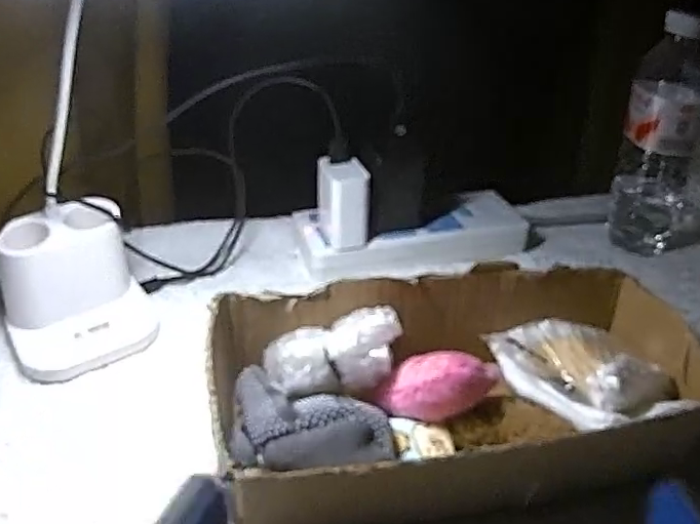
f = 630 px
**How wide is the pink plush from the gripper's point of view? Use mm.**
I'd put it at 38 mm.

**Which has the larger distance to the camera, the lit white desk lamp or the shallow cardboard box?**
The lit white desk lamp lies farther out.

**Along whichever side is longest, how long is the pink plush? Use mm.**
Approximately 63 mm.

